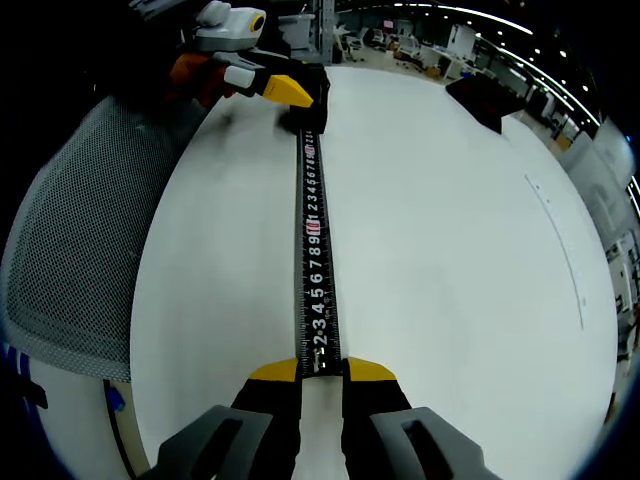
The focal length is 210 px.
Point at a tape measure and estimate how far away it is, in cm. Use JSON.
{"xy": [318, 332], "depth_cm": 11.2}
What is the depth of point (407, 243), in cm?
15.9
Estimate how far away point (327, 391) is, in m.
0.115
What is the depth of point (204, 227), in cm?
16.6
